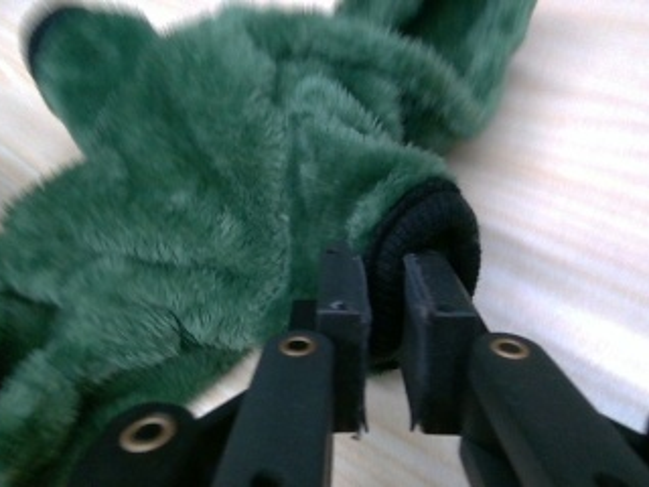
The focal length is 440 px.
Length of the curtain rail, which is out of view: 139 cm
Depth estimate for point (90, 47), please. A rough figure will do. ~16 centimetres.
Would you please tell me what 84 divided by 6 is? 84 divided by 6 is 14.
What depth would a depth sensor at the camera report for the green garment @ (199, 222)? A rough figure will do. ~12 centimetres.
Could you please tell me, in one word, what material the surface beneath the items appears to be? Wood
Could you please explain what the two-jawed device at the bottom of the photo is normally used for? It is normally used for grasping and holding objects so they can be moved.
how far between the green garment @ (199, 222) and point (605, 406)
A rough figure will do. ~12 centimetres.
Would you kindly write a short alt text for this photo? A robotic gripper closes on the dark ribbed edge of a fuzzy green garment lying on a pale surface.
What is the range offset of point (61, 307) behind the black ribbed cuff @ (422, 238)? A rough figure will do. ~3 centimetres.
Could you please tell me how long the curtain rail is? The curtain rail is 139 cm long.
